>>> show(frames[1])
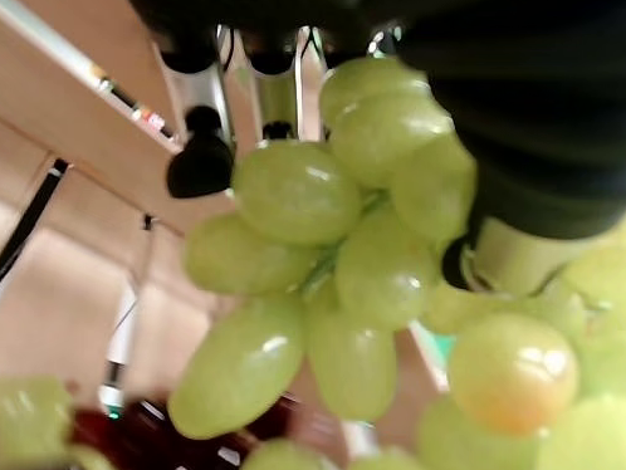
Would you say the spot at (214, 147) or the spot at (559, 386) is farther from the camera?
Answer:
the spot at (214, 147)
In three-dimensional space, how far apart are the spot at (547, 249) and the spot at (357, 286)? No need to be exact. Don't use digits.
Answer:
four centimetres
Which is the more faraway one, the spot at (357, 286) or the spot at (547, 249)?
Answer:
the spot at (357, 286)
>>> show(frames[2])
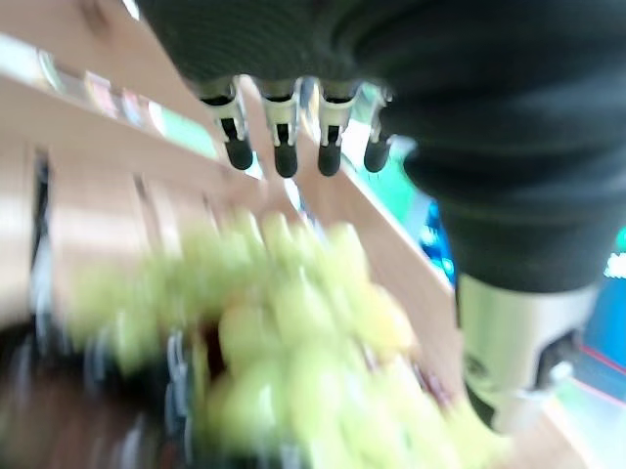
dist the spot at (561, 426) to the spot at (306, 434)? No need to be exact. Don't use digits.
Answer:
eighteen centimetres
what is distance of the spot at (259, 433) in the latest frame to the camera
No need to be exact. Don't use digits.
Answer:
ten centimetres
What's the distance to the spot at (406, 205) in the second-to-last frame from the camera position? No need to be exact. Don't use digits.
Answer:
eight centimetres
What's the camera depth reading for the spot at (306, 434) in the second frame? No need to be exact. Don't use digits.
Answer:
nine centimetres
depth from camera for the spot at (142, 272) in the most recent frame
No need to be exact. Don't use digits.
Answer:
fifteen centimetres
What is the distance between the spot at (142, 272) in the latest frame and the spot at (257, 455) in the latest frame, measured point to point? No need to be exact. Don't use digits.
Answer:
ten centimetres
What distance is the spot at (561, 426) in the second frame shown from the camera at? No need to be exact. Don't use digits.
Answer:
eighteen centimetres
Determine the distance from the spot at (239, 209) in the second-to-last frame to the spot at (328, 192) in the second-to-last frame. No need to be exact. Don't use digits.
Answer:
two centimetres
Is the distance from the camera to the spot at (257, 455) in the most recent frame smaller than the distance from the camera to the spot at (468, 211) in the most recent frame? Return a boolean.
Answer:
false
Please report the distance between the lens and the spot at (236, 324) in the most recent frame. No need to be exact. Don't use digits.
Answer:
eleven centimetres
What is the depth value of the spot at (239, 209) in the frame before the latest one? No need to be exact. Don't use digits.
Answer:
ten centimetres
